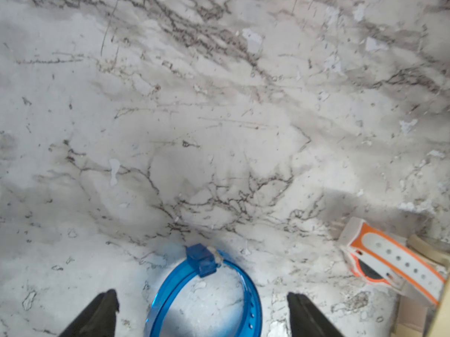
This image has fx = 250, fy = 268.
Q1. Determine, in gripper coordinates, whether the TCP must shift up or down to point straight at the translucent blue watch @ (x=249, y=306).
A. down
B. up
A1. A. down

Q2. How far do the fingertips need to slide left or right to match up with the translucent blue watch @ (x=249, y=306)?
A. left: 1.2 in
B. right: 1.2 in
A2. B. right: 1.2 in

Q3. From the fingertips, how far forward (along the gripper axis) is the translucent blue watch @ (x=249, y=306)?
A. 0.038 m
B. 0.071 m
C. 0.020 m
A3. A. 0.038 m

